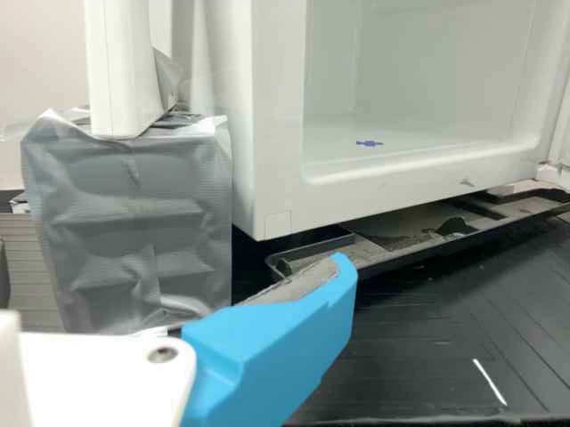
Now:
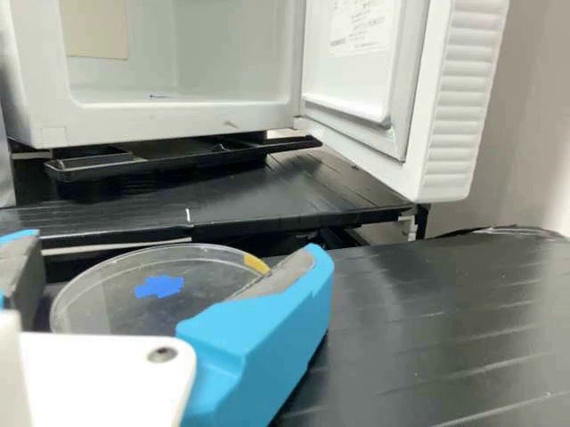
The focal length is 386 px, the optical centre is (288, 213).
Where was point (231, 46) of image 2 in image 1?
[441, 67]
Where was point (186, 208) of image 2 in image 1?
[473, 355]
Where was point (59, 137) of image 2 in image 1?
[282, 224]
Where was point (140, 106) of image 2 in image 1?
[372, 173]
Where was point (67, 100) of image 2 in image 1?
[297, 176]
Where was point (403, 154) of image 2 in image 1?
out of view
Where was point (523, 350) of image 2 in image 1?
out of view
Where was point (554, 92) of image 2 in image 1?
out of view
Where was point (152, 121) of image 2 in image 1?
[382, 190]
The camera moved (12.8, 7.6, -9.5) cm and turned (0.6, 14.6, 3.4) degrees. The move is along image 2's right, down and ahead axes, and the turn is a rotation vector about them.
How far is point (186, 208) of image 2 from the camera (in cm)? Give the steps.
In image 1: (473, 355)
Lens distortion: small
Corrected for the turn = (473, 355) rotated by (-0.6, -14.6, -3.4) degrees = (371, 340)
Shift in x = 371 − 186 = 185 px
Pixels from centre = 371 − 288 = 83 px
Depth = (focal length × move right − pixels from centre × move ahead) ÷ shift = (386 × 12.8 − 83 × (-9.5)) ÷ 185 = (4940.8 − (-788.5)) ÷ 185 = 5729.3 ÷ 185 = 31.0 cm
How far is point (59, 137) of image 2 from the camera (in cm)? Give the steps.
In image 1: (282, 224)
Lens distortion: small
Corrected for the turn = (282, 224) rotated by (-0.6, -14.6, -3.4) degrees = (182, 232)
Shift in x = 182 − 59 = 123 px
Pixels from centre = 182 − 288 = -106 px
Depth = (focal length × move right − pixels from centre × move ahead) ÷ shift = (386 × 12.8 − (-106) × (-9.5)) ÷ 123 = (4940.8 − 1007) ÷ 123 = 3933.8 ÷ 123 = 32.0 cm
